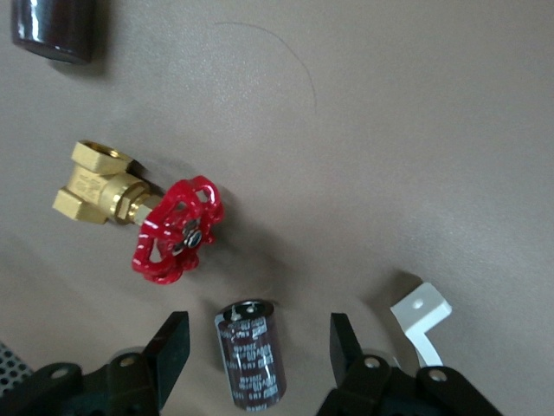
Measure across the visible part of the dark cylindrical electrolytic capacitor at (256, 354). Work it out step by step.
Physical size ≈ 2.8 cm
Opposite edges: (222, 361), (279, 350)
Size in pixels = √((279 - 222)² + (361 - 350)²) = 58 px
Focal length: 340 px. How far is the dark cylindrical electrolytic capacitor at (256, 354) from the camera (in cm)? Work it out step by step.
Depth = focal length · physical size / size in pixels = 340 · 2.8 / 58 = 16.4 cm
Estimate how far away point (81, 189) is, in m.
0.151
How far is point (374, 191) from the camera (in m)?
0.175
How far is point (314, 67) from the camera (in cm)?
16.5
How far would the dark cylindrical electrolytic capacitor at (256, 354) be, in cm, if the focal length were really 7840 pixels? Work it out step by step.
Depth = focal length · physical size / size in pixels = 7840 · 2.8 / 58 = 378.5 cm
